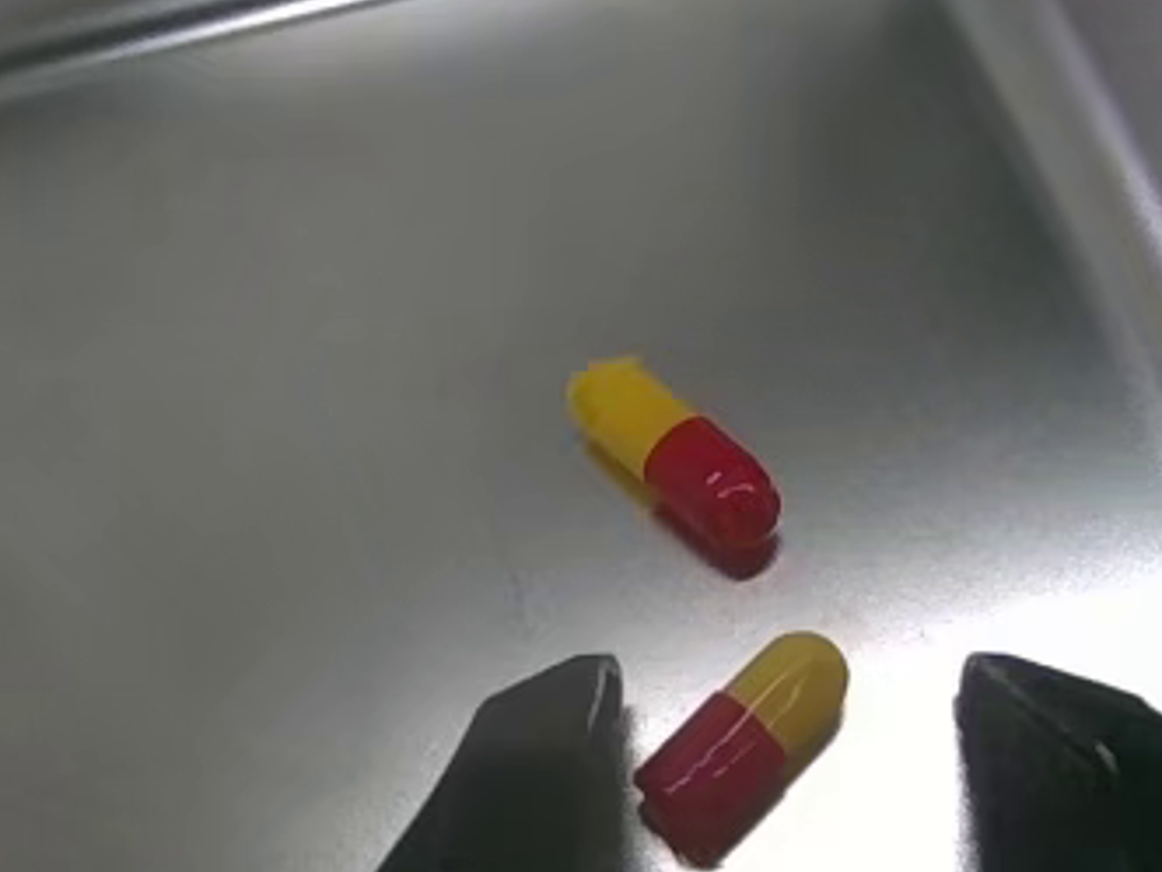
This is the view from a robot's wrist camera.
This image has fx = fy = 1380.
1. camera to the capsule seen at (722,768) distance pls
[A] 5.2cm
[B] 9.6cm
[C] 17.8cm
B
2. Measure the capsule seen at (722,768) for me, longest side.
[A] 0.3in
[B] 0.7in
B
